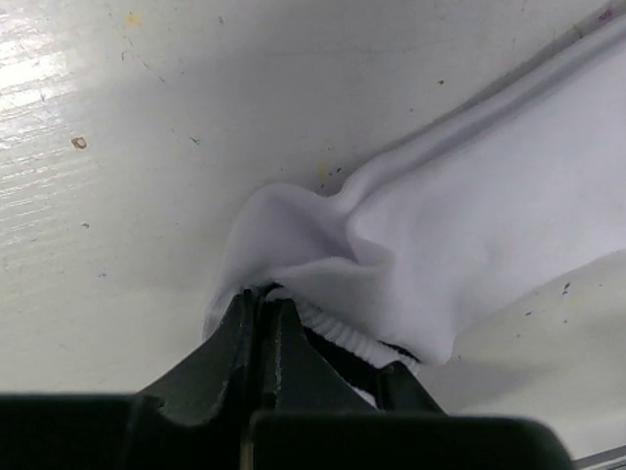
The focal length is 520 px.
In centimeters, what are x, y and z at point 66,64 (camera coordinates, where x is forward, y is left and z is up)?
(9.9, 4.8, 3.3)

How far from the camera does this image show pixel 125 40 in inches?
3.88

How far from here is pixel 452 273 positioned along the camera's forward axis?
16.5 centimetres

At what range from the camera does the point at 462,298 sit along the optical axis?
6.89 inches

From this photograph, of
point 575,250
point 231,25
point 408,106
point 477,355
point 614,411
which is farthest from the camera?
point 614,411

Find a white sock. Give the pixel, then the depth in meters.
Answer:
[554,192], 0.151 meters

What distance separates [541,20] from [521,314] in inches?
4.49

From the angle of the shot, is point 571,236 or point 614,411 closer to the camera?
point 571,236

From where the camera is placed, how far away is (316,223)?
138mm

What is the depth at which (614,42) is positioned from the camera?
124 millimetres

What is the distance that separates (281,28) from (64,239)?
0.239 ft

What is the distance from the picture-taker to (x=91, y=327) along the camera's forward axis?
14.6 centimetres

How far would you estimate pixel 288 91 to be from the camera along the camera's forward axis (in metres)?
0.114

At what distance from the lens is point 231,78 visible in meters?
0.109

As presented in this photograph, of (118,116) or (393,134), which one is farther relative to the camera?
(393,134)

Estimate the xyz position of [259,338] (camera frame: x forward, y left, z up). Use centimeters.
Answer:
(10.9, 1.2, -2.2)

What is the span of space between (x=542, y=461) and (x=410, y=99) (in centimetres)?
10.3

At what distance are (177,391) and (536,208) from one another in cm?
11.9
